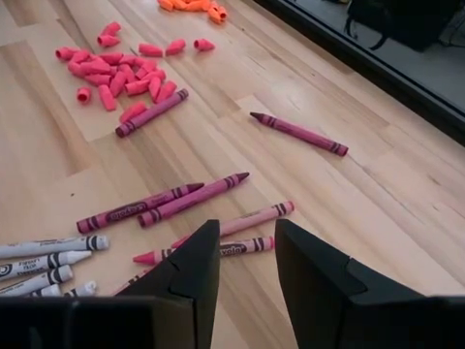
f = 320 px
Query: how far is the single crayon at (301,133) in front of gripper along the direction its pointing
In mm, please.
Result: It's 177 millimeters.
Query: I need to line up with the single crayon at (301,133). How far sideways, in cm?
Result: About 5.9 centimeters right.
